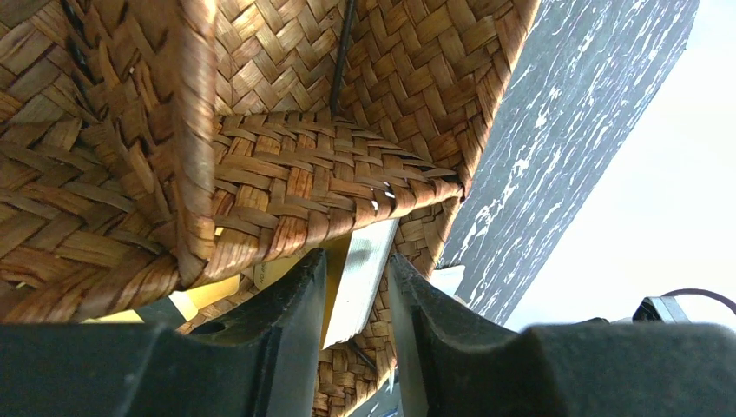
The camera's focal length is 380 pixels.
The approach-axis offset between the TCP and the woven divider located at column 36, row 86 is 0.8 centimetres.
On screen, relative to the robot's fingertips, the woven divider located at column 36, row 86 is higher.
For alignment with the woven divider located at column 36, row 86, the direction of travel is left.
